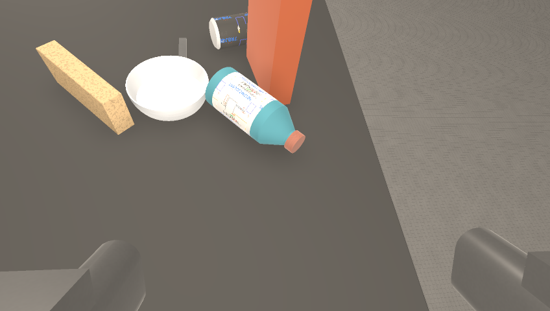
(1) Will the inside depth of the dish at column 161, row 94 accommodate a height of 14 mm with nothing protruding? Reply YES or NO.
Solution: YES
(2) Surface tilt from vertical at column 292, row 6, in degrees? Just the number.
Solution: 0
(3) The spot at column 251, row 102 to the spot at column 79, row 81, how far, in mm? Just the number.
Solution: 225
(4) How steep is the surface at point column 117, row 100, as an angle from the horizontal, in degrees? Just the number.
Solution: 89
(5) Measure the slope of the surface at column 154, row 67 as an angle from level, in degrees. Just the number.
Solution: 76
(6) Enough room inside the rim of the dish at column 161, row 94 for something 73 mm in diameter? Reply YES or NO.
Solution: YES
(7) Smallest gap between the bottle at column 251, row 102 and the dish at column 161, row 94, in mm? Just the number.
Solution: 5
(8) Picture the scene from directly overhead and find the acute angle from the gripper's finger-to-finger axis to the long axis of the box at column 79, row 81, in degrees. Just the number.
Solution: 41
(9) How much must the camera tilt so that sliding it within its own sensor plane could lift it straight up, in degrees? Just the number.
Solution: 56
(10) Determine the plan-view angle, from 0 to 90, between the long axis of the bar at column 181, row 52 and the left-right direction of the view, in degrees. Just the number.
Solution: 81
